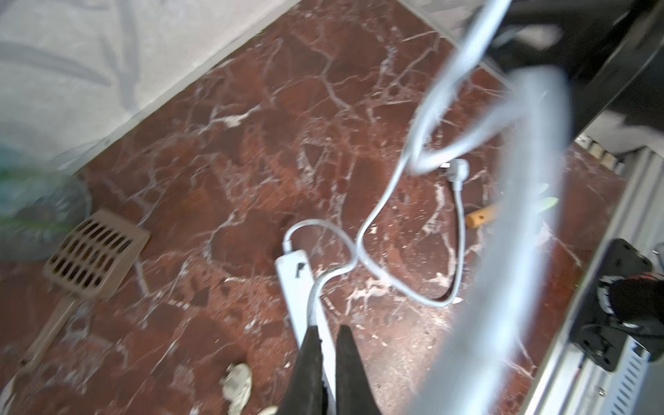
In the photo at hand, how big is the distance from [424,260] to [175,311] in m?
0.372

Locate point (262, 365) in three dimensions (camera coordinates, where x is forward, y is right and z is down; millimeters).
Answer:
(315, -93, 202)

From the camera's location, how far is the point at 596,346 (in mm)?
351

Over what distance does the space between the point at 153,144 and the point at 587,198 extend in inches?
30.27

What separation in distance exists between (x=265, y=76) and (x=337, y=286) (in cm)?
36.9

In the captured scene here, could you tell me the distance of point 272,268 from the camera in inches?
13.64

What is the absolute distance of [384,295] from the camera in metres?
0.353

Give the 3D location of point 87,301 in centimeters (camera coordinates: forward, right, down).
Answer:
(31.3, -32.9, 12.0)

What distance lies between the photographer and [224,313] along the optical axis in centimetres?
32.6

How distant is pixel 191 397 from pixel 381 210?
357mm

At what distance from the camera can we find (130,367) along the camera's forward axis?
300 millimetres

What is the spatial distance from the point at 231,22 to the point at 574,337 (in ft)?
2.522

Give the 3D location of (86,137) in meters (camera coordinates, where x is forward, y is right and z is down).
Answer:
(0.367, -0.387, -0.102)

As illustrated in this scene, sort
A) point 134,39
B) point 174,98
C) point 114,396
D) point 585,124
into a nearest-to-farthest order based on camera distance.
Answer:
point 585,124 < point 114,396 < point 134,39 < point 174,98

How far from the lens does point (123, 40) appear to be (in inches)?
13.02

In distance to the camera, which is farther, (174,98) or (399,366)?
(174,98)

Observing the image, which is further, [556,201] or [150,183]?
[556,201]

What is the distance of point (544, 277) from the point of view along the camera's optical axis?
0.385m

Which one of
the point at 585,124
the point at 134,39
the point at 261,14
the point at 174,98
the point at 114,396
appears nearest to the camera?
the point at 585,124

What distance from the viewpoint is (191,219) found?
35.3cm

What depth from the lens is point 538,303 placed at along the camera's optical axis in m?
0.374

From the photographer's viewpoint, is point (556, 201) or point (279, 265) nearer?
point (279, 265)

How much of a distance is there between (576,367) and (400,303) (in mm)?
286
